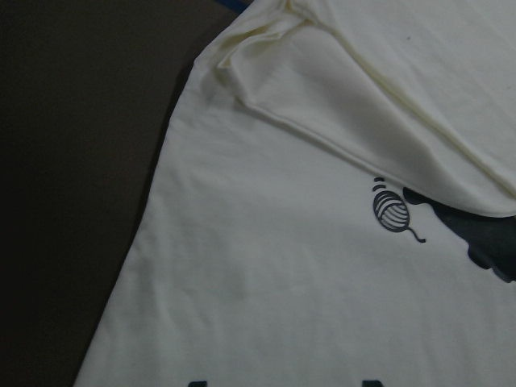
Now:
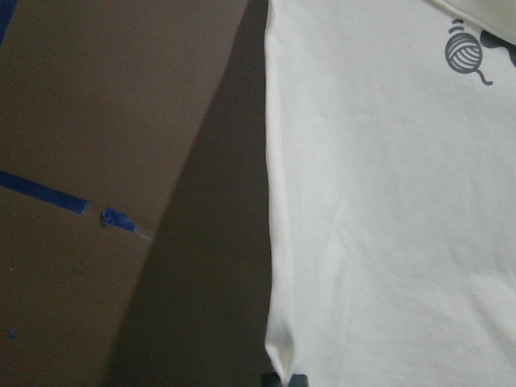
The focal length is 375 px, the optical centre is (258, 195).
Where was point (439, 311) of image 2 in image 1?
out of view
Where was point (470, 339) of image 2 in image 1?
out of view
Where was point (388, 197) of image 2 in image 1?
out of view
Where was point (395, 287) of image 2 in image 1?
out of view
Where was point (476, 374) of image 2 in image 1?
out of view
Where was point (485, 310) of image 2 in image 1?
out of view
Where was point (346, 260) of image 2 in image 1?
out of view
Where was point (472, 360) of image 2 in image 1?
out of view
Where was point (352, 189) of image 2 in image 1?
out of view
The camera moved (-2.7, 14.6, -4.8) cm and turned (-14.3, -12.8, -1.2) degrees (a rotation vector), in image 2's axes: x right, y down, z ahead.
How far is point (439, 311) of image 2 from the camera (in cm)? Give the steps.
In image 1: out of view, so can't triangulate
Estimated depth ≈ 28.8 cm
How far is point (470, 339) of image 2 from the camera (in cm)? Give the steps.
In image 1: out of view, so can't triangulate
Estimated depth ≈ 29.4 cm
